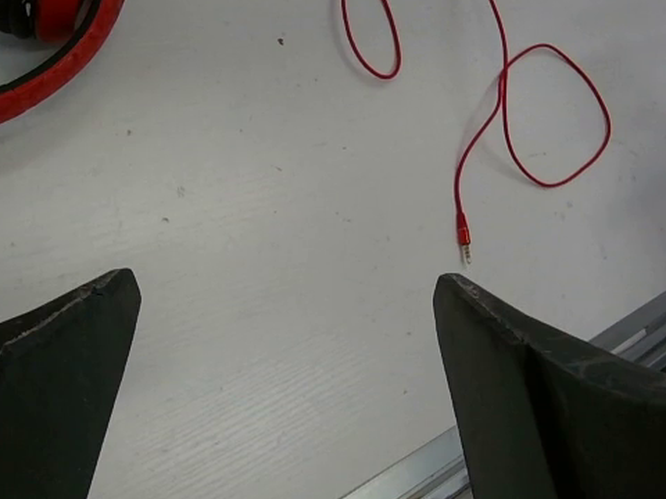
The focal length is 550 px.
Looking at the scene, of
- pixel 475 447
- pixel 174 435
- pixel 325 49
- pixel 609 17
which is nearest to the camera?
pixel 475 447

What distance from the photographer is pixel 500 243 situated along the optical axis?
42.5cm

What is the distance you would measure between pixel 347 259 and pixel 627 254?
0.28 metres

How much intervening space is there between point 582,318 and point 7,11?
1.459 feet

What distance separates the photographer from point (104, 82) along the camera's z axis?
305mm

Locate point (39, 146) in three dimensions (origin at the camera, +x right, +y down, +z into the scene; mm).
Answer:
(-159, -56, 282)

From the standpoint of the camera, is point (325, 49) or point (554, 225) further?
point (554, 225)

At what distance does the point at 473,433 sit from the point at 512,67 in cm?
42.2

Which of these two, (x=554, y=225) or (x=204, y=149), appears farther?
(x=554, y=225)

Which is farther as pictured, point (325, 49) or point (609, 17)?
point (609, 17)

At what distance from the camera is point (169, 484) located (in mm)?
285

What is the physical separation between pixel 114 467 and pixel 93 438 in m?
0.17

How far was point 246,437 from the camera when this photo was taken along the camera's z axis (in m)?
0.31

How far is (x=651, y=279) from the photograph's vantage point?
50.3cm

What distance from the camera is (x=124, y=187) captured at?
0.30 metres

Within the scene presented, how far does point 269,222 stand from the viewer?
13.32 inches

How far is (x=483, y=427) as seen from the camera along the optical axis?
0.371 ft

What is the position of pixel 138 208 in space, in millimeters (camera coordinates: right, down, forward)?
(-110, -23, 302)

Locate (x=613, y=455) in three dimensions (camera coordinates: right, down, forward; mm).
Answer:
(33, 24, 66)

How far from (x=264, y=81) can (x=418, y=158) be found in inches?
5.00

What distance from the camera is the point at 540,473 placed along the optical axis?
0.09 metres

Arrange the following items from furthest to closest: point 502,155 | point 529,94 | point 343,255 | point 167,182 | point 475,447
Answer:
1. point 529,94
2. point 502,155
3. point 343,255
4. point 167,182
5. point 475,447

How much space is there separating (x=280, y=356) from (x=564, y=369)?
257mm
